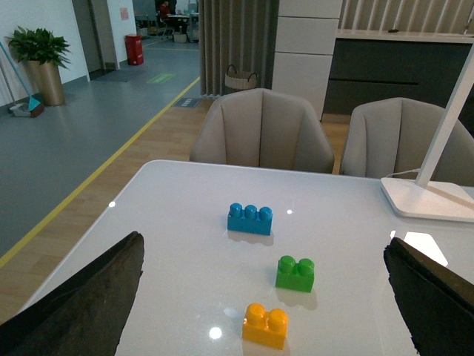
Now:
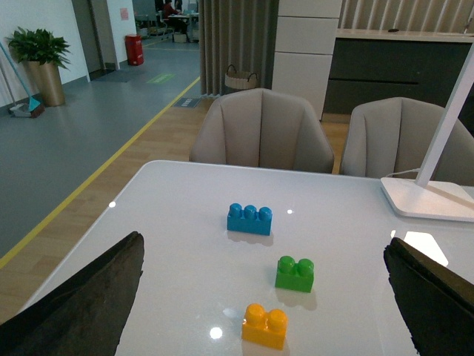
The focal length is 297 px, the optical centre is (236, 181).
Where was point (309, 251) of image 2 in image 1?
[310, 251]
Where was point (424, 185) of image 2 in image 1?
[424, 186]
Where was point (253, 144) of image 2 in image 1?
[253, 145]
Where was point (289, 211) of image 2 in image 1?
[289, 211]
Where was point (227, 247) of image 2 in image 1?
[227, 247]
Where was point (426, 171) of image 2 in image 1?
[426, 171]
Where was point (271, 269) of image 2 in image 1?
[271, 269]
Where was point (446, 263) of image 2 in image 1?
[445, 263]
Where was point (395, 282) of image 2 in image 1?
on the gripper
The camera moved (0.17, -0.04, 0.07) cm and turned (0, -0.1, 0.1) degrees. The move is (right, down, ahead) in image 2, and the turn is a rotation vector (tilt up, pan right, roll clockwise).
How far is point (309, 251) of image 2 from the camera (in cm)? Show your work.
Same point in image 1: (310, 251)
Lens distortion: small
Corrected for the turn = (310, 251) rotated by (0, 0.1, -0.1) degrees = (311, 251)
Disparity in x = 311 - 309 = 2 px, too small to triangulate
Estimated depth: about 60.9 cm
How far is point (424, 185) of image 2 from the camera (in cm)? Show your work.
Same point in image 1: (424, 186)
Lens distortion: small
Corrected for the turn = (424, 186) rotated by (0, 0.1, -0.1) degrees = (425, 186)
Disparity in x = 425 - 424 = 1 px, too small to triangulate
Estimated depth: about 81.1 cm
